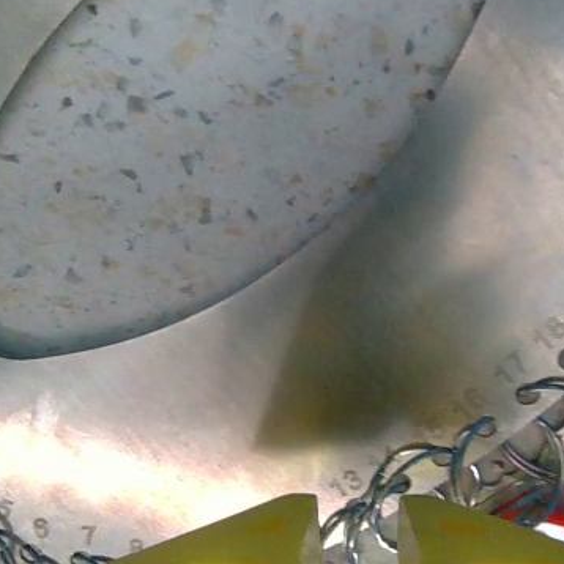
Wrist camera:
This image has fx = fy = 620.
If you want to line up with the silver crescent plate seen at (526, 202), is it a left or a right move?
Looks like right.
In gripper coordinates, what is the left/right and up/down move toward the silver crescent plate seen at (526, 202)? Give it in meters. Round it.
Go 0.03 meters right and 0.04 meters up.
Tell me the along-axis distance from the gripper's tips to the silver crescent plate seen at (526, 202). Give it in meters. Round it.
Still 0.04 meters.
